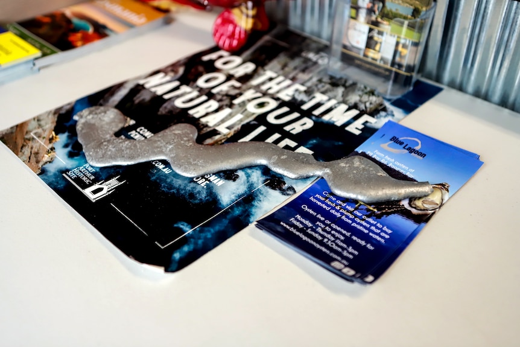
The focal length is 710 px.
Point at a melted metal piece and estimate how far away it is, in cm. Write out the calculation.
Location: (233, 157)
Edge pixels: (78, 133), (431, 191)
Size in pixels = sqrt((431 - 78)^2 + (191 - 133)^2) = 358 px
Actual size: about 28.6 cm
Distance = focal length * actual size / size in pixels = 710 * 28.6 / 358 = 56.7 cm
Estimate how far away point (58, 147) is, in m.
0.587
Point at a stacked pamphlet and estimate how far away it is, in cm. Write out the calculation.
Location: (372, 224)
Edge pixels: (298, 251), (468, 151)
Size in pixels = sqrt((468 - 298)^2 + (251 - 151)^2) = 197 px
Actual size: about 14.6 cm
Distance = focal length * actual size / size in pixels = 710 * 14.6 / 197 = 52.6 cm
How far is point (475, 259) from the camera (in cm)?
50.1
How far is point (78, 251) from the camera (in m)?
0.507
